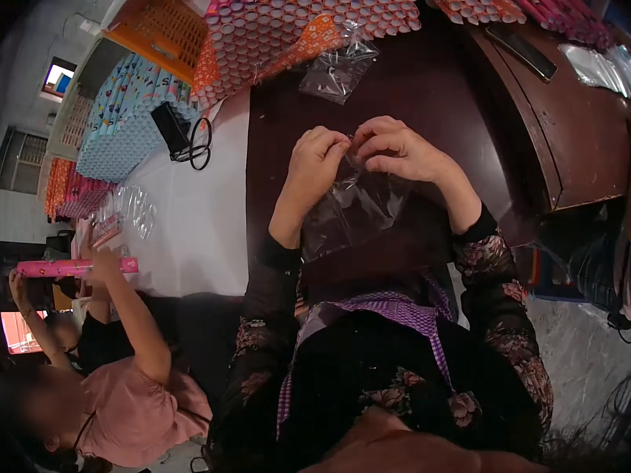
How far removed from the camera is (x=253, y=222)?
522 millimetres

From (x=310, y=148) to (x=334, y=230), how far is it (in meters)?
0.188

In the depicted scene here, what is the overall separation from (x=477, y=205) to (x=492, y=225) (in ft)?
0.130

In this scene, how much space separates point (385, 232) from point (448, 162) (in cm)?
26.3

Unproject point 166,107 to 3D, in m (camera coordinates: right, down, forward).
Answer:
(-0.457, -0.390, 0.554)

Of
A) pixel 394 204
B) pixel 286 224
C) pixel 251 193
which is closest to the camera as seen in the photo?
pixel 286 224

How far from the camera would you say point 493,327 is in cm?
21.8

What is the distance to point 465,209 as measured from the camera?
0.910ft

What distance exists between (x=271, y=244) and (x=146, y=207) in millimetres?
633

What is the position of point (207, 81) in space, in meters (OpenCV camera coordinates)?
(-0.296, -0.416, 0.508)

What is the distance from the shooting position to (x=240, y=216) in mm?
529

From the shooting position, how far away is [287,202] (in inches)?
11.80

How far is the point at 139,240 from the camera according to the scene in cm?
70.9

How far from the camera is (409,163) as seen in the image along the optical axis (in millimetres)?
280

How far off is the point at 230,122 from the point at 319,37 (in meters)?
0.324

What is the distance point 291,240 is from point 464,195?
0.785 ft

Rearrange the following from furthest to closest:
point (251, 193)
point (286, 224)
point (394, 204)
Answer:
point (251, 193), point (394, 204), point (286, 224)

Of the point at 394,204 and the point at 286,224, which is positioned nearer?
the point at 286,224

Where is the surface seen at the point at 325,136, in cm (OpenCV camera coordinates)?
(1.2, -13.0, 29.6)

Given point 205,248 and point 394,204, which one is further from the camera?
point 205,248

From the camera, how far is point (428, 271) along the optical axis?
53.8 cm

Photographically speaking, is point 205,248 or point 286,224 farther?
point 205,248

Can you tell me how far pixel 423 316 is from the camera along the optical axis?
0.997ft
